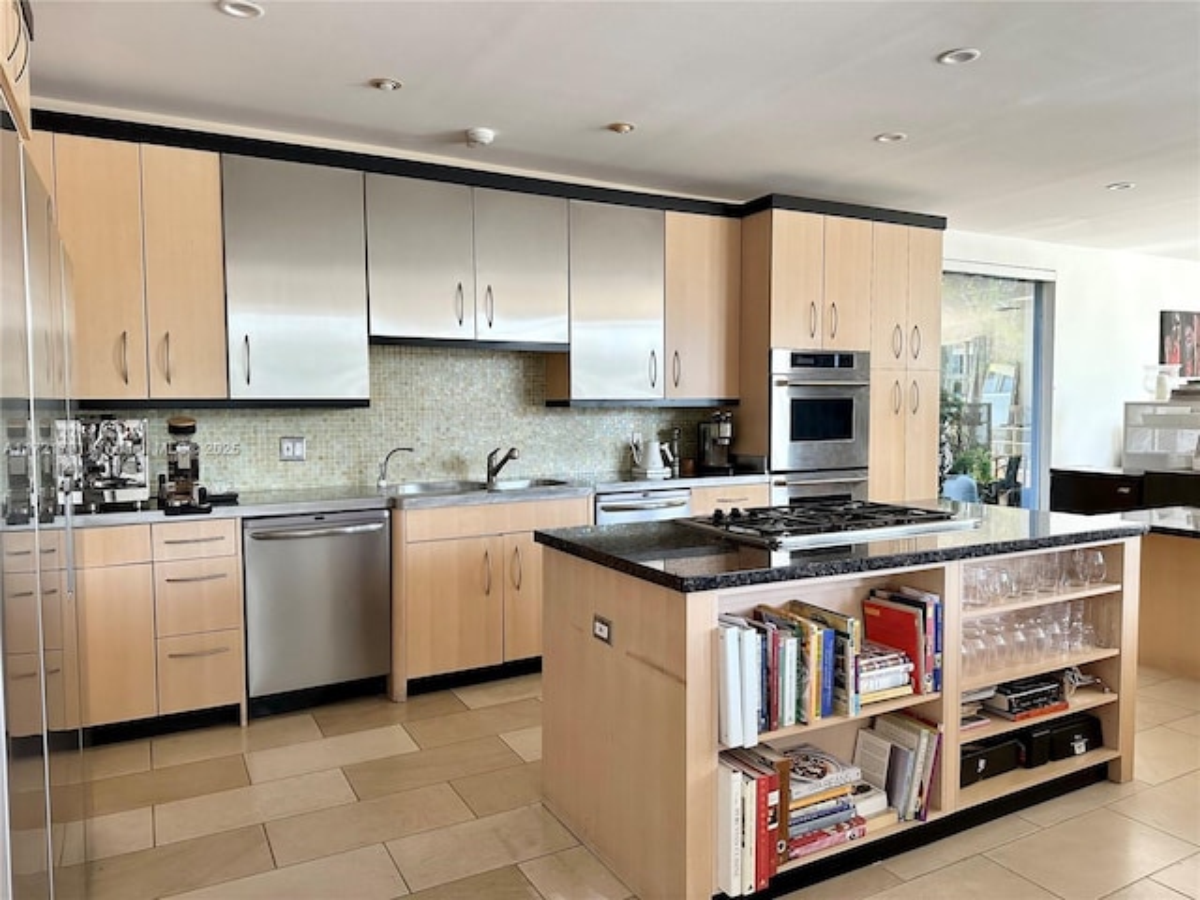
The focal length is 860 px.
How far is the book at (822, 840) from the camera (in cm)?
246.1
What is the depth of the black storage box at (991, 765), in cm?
287.3
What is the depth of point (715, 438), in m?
5.215
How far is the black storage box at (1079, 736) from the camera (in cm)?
307.6
